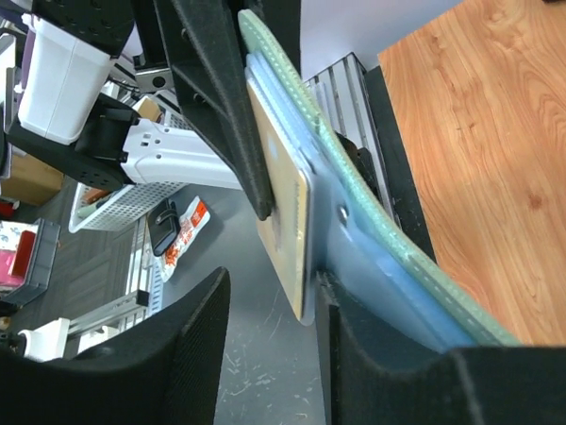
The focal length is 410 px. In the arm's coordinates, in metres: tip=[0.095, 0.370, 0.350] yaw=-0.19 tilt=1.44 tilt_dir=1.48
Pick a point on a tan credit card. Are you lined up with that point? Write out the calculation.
Tan credit card: pixel (286, 226)
Spot straight below the gripper: (285, 284)
Gap right in the picture ≈ 0.015 m
Gap up in the picture ≈ 0.011 m
Picture right, in the arm's axes = (cos(yaw), sin(yaw)) = (cos(-0.19), sin(-0.19)) = (0.982, -0.189)
Picture up, in the arm's axes = (-sin(yaw), cos(yaw)) = (0.189, 0.982)
Move = gap right × picture right + gap up × picture up = 0.015 × (0.982, -0.189) + 0.011 × (0.189, 0.982) = (0.017, 0.008) m
Goal = tip + move = (0.095, 0.370) + (0.017, 0.008) = (0.112, 0.378) m
Distance to move = √(0.017² + 0.008²) = 0.019 m
Lined up (within 0.02 m)? 0.019 < 0.02, so yes
